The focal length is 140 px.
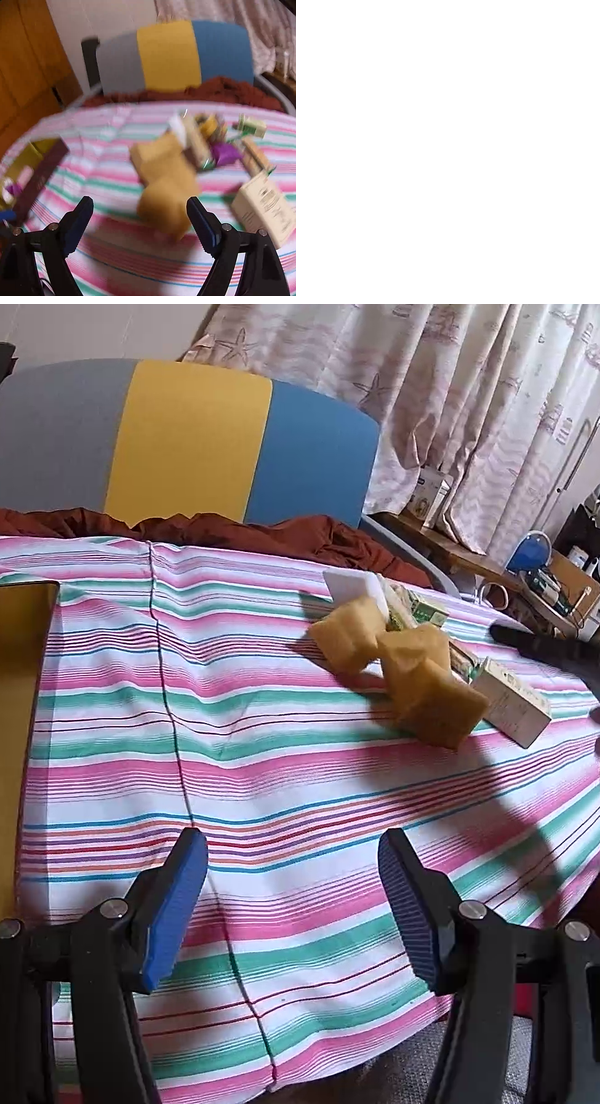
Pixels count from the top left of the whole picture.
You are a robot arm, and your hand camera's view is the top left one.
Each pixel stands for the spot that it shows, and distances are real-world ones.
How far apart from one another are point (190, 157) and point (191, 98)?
0.279 meters

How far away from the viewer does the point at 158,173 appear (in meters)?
0.198

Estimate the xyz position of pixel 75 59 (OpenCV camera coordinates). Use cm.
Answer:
(-76.2, -99.3, 116.7)

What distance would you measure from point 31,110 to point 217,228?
135.7 cm

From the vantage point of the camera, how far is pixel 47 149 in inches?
16.80

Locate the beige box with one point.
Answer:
[265,205]

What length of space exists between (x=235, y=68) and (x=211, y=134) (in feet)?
2.579

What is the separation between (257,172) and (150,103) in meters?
0.384

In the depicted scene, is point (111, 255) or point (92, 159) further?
point (92, 159)

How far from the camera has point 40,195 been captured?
0.260m

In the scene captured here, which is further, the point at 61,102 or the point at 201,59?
the point at 61,102

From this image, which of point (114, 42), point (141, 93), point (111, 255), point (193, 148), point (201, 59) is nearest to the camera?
point (111, 255)

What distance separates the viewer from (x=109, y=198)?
8.79 inches

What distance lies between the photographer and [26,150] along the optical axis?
42.0cm

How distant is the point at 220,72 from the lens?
2.368 feet

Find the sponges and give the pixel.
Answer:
(163, 177)

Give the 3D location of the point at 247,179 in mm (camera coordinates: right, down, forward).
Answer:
(173, 50, 194)

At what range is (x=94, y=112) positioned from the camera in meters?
0.519

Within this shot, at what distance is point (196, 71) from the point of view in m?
0.767
